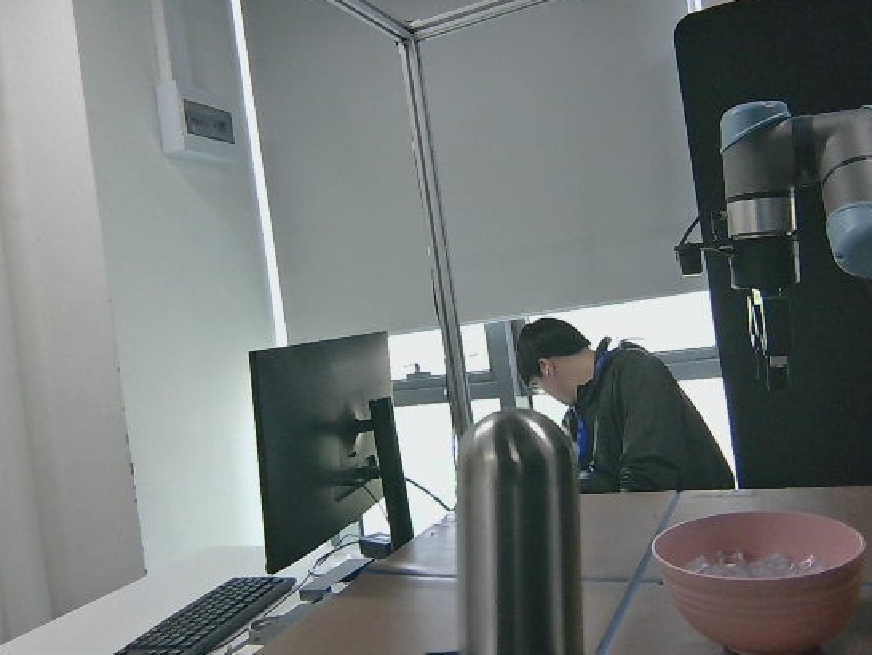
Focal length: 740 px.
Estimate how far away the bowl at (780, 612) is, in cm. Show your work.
Actual size ≈ 16.7 cm
Opposite edges: (668, 585), (860, 585)
Apparent size = 860 - 668 = 192 px
Distance = focal length · actual size / apparent size = 740 · 16.7 / 192 = 64.4 cm
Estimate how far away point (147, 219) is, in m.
2.609
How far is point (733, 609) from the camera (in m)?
0.658
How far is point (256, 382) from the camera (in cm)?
109.7
